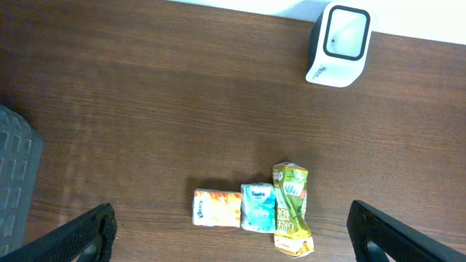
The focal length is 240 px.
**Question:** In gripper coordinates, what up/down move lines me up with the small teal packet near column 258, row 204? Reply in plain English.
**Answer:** It's 19 centimetres down.

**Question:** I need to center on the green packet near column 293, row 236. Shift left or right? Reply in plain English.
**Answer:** Looks like right.

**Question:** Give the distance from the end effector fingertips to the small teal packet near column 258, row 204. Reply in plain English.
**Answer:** That's about 29 centimetres.

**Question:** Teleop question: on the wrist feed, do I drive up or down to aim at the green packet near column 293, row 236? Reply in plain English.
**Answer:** It's down.

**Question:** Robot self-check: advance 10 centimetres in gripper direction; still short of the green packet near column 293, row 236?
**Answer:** Yep.

